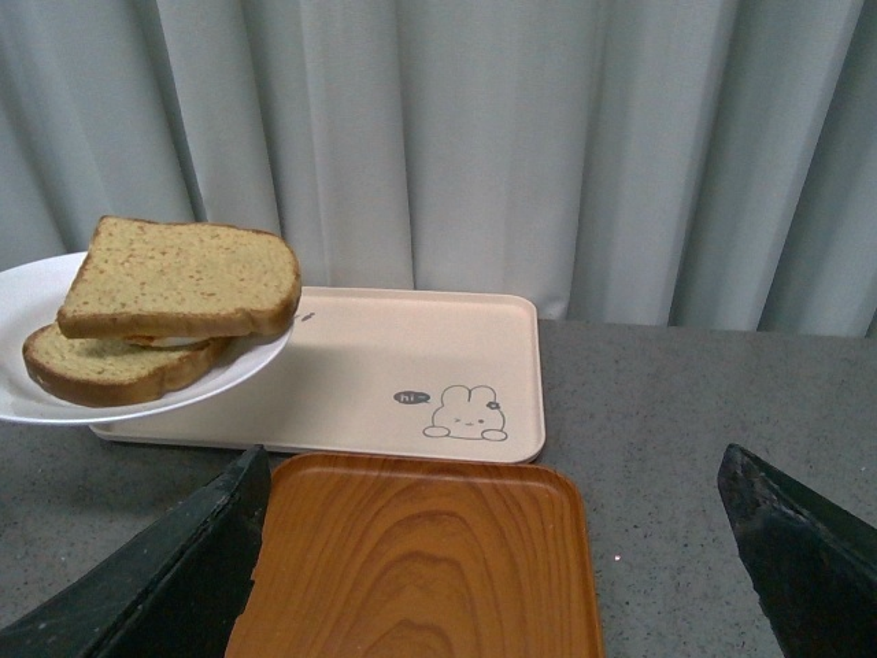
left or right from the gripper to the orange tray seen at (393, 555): left
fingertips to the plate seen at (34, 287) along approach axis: 0.292 metres
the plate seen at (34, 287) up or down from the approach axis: down
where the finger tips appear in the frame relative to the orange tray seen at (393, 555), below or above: above
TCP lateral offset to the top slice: left: 0.194 metres
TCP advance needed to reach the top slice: 0.244 metres
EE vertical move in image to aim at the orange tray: down
